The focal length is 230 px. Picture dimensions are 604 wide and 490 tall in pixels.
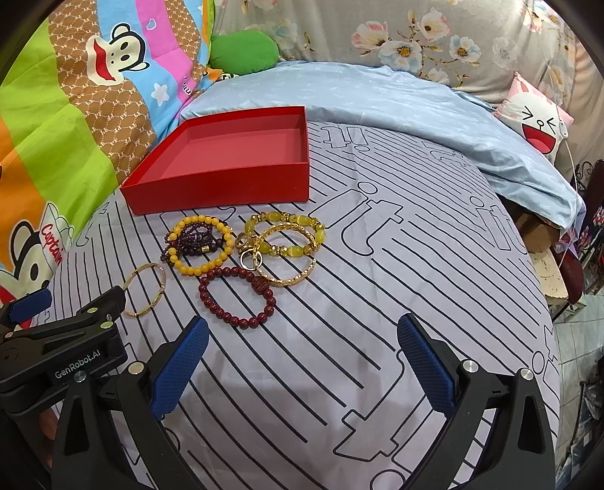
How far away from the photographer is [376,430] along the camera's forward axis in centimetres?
12.0

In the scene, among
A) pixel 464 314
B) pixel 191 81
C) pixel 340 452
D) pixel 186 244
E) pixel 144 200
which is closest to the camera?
pixel 340 452

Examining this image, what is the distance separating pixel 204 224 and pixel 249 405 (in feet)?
0.551

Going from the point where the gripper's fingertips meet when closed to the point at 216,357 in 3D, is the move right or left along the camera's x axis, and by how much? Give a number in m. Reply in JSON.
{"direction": "left", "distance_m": 0.067}

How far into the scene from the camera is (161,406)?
0.056m

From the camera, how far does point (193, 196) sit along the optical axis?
249 millimetres

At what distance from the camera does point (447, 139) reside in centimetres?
38.9

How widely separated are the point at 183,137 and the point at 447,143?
54.4 cm

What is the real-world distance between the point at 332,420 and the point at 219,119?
0.492m

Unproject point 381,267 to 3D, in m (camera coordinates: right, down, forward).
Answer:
(0.072, 0.012, 0.205)

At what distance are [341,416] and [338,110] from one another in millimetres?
501

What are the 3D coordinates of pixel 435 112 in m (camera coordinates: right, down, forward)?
(0.361, -0.384, 0.473)

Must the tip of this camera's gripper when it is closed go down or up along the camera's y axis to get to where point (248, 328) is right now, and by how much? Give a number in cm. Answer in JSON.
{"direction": "down", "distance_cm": 2.2}

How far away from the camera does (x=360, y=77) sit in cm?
70.9

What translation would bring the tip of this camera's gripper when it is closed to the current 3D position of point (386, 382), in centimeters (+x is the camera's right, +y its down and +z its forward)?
(5.9, 5.6, 1.4)

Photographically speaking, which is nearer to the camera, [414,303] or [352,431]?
[352,431]

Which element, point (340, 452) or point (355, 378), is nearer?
point (340, 452)

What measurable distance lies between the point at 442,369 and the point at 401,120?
491 millimetres

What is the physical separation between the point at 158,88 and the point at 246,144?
30.8 cm

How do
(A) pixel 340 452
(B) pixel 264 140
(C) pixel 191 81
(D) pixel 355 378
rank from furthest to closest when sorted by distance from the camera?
(C) pixel 191 81 > (B) pixel 264 140 > (D) pixel 355 378 > (A) pixel 340 452

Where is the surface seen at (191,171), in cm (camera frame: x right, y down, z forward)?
(-17.3, -12.9, 32.0)

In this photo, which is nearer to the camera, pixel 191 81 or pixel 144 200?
pixel 144 200

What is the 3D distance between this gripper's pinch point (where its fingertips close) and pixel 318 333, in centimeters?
4.9

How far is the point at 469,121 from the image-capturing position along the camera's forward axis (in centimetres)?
48.8

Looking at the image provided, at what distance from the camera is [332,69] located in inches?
31.76

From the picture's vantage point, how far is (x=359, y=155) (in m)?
0.340

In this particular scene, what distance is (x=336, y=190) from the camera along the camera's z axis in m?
0.278
